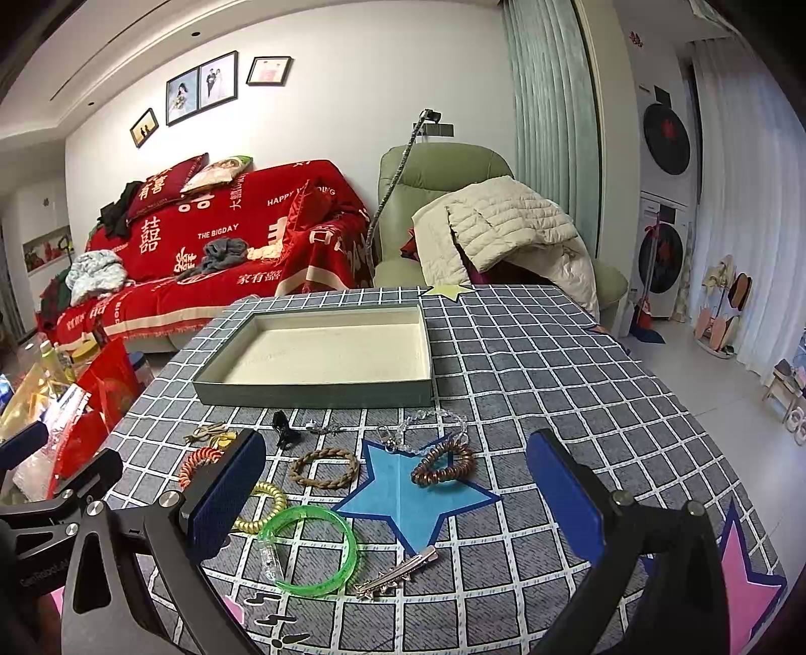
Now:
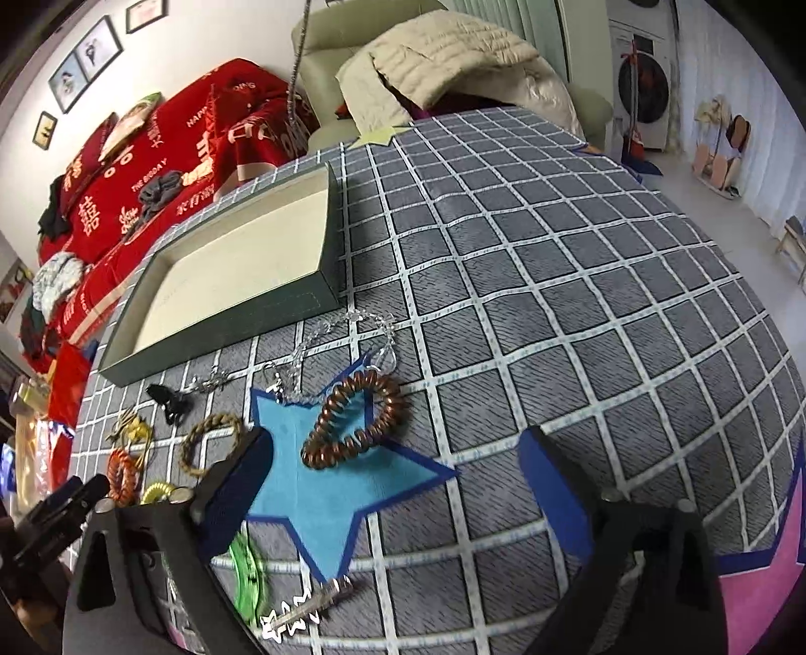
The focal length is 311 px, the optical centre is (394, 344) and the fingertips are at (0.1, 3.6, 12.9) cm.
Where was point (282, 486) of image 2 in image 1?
[386, 498]
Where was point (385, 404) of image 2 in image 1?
[463, 459]
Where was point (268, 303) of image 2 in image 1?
[379, 390]
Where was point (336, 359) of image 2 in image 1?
[428, 434]
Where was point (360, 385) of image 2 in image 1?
[447, 449]
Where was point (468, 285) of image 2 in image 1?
[510, 408]
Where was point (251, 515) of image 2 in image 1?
[358, 514]
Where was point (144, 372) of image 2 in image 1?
[240, 402]
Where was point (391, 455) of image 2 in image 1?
[463, 485]
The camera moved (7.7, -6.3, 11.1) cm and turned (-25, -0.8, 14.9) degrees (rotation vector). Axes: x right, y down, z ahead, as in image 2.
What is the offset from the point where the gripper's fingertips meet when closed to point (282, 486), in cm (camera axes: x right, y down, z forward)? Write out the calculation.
In image 1: (386, 498)
Lens distortion: large, but it mostly cancels out here
Without the rotation = (386, 498) rotated by (25, 0.8, -14.9) degrees = (410, 349)
Shift in y = 349 - 486 = -137 px
Pixels from centre = 349 - 344 = 5 px
Depth = (focal length × move down - pixels from centre × move ahead) / shift = (311 × (-6.3) - 5 × 11.1) / (-137) = (-1959.3 - 55.5) / (-137) = -2014.8 / (-137) = 14.7 cm
Right of the camera ≈ -6.0 cm
Down from the camera ≈ 7.7 cm
Offset = (right, down, depth) - fingertips = (-6.0, 7.7, 14.7) - (0.1, 3.6, 12.9) = (-6.1, 4.1, 1.8) cm
If I closed now, would that point be between the fingertips? no
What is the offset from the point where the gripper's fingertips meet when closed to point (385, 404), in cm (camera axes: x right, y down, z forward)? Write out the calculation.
In image 1: (463, 459)
Lens distortion: too large to triangulate
Estimated depth ≈ 15.2 cm
Right of the camera = (x - centre x) × depth / focal length = (385 - 394) × 15.2 / 311 = -0.4 cm
Down from the camera = (y - centre y) × depth / focal length = (404 - 344) × 15.2 / 311 = 2.9 cm
Offset = (right, down, depth) - fingertips = (-0.4, 2.9, 15.2) - (0.1, 3.6, 12.9) = (-0.5, -0.7, 2.3) cm
If I closed now, would that point be between the fingertips? no
